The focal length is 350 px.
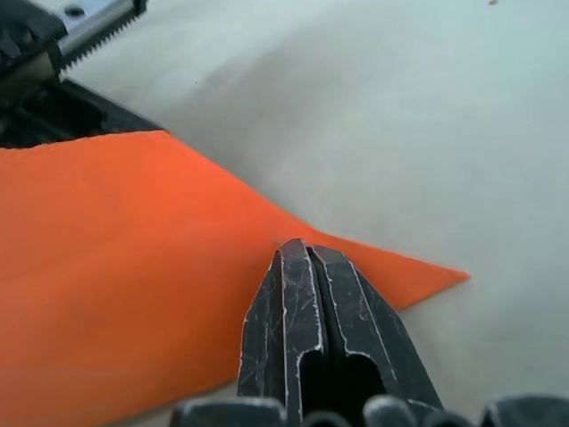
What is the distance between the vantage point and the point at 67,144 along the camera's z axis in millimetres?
115

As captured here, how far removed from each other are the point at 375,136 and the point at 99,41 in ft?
0.342

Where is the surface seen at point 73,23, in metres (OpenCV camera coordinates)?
(-0.069, -0.062, 0.113)

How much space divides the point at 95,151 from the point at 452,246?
11.7cm

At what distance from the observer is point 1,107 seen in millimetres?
100

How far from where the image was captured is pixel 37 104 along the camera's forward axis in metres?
0.107

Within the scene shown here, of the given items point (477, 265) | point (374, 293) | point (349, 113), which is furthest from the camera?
point (349, 113)

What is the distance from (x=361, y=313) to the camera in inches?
2.52

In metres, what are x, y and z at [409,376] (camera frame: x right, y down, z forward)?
(0.020, 0.026, 0.056)

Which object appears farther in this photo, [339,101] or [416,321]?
[339,101]

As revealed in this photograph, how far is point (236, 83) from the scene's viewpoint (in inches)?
6.21

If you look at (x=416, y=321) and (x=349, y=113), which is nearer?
(x=416, y=321)

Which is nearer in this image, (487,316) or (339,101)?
(487,316)

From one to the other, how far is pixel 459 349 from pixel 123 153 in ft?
0.378

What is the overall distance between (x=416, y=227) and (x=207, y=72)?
118mm

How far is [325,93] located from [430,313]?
98 mm

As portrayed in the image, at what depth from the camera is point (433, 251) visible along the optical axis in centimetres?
10.5

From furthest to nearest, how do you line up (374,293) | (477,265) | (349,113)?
(349,113) > (477,265) > (374,293)

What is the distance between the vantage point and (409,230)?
0.361 feet

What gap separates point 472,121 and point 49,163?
0.149 meters

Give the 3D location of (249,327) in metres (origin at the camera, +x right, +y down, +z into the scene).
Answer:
(-0.007, 0.021, 0.065)

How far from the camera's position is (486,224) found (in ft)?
0.350

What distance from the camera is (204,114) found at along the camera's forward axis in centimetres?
14.9
